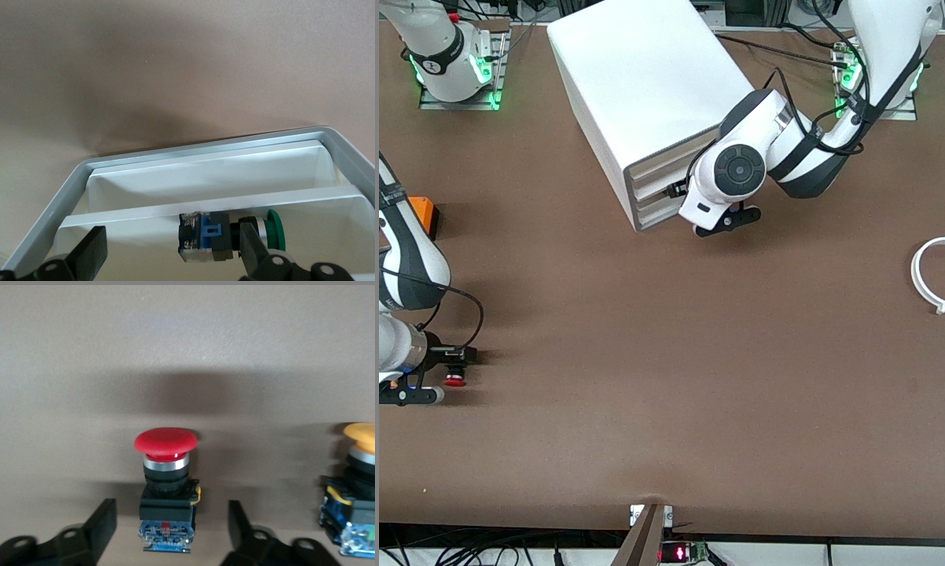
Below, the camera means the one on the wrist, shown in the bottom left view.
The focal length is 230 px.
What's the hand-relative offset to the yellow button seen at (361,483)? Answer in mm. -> right by 114 millimetres / up by 29 millimetres / back by 27 millimetres
